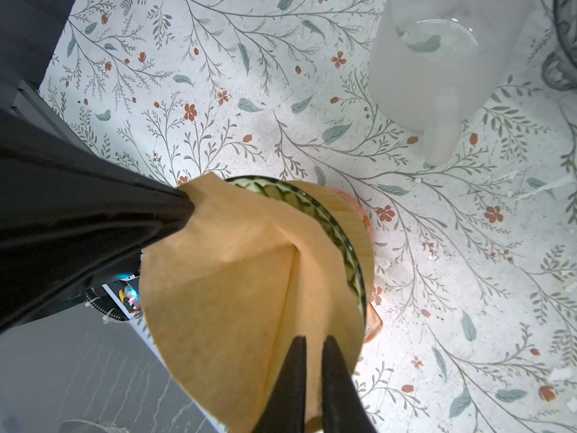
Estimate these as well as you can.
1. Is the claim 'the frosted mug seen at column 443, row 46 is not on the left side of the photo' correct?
yes
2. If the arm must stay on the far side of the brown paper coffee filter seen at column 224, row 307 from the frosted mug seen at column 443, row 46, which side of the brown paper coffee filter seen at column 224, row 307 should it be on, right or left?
left
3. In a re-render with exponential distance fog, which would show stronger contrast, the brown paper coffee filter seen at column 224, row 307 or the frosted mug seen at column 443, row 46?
the brown paper coffee filter
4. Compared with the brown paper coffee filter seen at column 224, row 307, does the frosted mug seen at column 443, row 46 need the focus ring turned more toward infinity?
yes
